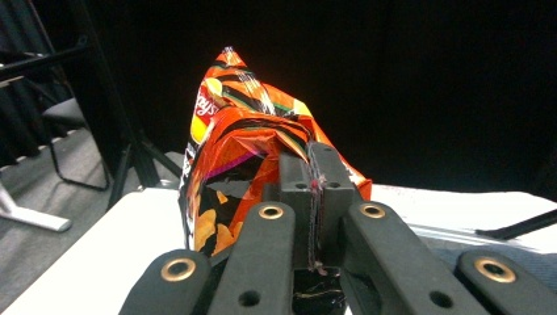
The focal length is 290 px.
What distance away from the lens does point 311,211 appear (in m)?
0.09

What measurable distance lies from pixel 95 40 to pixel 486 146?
168.3 cm

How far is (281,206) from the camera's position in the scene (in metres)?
0.08

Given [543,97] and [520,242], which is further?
[520,242]

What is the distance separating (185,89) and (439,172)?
4.040ft

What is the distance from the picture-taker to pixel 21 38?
1.87 metres

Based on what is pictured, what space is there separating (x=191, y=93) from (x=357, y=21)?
2.612 feet

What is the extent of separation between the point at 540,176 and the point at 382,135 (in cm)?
69.7

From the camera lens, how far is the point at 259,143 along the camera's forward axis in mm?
114

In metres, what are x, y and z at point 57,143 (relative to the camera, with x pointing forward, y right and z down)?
(2.060, -1.614, -0.103)

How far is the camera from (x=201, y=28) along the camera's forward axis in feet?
3.88

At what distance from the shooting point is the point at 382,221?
0.07 m

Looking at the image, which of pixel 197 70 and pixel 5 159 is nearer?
pixel 197 70

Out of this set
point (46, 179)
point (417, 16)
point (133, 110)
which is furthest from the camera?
point (46, 179)

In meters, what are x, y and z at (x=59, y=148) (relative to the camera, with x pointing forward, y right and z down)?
(1.987, -1.537, -0.062)

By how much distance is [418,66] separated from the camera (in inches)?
42.05

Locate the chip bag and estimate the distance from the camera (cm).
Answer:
[230,151], 12.1 cm

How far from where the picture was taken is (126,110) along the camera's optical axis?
1.35m
